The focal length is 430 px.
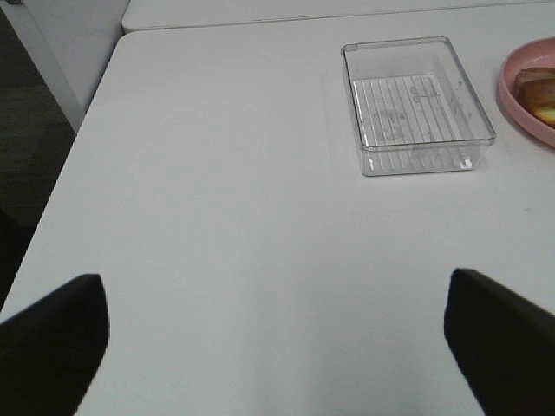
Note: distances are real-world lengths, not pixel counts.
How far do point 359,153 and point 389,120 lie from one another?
0.096 meters

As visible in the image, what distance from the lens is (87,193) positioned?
18.90 inches

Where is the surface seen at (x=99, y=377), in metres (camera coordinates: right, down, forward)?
(-0.143, 0.153, 0.350)

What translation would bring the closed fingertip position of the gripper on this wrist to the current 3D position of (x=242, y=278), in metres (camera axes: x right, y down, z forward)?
(-0.031, 0.052, 0.276)

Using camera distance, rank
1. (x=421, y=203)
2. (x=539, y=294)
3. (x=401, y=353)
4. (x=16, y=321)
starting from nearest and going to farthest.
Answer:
(x=16, y=321), (x=401, y=353), (x=539, y=294), (x=421, y=203)

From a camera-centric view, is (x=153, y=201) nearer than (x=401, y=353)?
No

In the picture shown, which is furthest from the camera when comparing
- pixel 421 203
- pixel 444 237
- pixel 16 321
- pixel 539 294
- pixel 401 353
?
pixel 421 203

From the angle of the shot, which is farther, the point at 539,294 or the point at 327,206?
the point at 327,206

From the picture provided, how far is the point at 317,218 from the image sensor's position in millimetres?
435

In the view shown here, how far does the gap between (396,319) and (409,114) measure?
26.7cm

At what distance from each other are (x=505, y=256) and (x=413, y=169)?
0.123 m

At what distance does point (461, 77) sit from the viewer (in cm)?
48.9

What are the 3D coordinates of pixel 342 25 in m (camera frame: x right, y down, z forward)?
(0.103, -0.253, 0.667)

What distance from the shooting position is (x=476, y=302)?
0.345 ft

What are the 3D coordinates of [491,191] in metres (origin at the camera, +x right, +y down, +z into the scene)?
(0.221, 0.002, 0.443)

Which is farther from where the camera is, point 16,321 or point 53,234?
point 53,234

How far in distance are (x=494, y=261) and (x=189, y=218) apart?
0.296 m

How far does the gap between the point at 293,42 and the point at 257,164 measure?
250 millimetres

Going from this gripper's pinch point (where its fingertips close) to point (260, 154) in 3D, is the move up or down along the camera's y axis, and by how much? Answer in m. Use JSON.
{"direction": "up", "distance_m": 0.072}

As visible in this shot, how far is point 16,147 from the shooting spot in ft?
5.394

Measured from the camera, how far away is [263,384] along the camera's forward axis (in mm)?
336

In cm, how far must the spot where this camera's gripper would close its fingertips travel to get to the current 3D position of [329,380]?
24.7

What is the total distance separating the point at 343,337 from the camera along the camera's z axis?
35.5 centimetres

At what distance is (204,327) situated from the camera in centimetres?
37.0

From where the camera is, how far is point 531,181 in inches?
17.63

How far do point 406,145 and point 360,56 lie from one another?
181 millimetres

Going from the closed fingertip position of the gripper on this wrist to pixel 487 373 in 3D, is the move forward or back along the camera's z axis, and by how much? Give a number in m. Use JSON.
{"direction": "back", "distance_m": 0.019}
